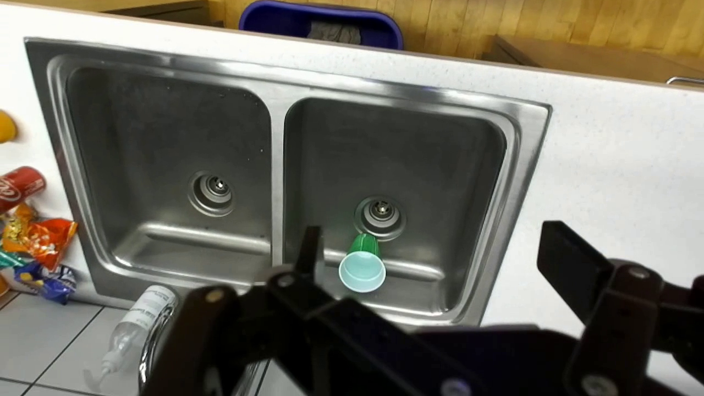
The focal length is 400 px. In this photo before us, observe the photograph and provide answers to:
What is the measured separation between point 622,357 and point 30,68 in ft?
2.793

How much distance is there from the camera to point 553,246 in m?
0.151

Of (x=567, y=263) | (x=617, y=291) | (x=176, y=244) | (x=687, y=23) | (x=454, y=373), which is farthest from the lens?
(x=687, y=23)

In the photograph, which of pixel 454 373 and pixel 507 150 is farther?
pixel 507 150

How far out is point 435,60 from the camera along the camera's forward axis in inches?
22.71

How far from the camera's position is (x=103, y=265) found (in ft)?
2.805

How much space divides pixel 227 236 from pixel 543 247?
854 mm

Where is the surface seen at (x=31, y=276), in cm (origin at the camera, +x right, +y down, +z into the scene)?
(-65.3, 16.8, 80.9)

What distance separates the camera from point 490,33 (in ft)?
4.504

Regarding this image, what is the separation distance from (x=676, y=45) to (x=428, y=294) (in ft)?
4.003

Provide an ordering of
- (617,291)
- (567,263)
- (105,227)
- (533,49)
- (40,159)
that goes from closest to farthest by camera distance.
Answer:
(617,291)
(567,263)
(40,159)
(105,227)
(533,49)

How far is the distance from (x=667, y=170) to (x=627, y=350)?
26.82 inches

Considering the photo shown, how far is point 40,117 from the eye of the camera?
705 millimetres

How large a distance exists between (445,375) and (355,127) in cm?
71.4

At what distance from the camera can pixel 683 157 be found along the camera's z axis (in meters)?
0.597

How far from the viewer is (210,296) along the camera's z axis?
107 mm

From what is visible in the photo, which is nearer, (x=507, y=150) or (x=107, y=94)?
(x=507, y=150)

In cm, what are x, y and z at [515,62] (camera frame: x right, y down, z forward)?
(37.1, -30.4, 93.2)

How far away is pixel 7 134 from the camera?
70.9cm

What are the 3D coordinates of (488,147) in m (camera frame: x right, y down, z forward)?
(0.233, -0.082, 0.707)

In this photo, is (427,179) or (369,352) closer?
(369,352)

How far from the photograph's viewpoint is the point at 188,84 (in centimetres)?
77.6

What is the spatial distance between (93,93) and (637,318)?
0.871 meters
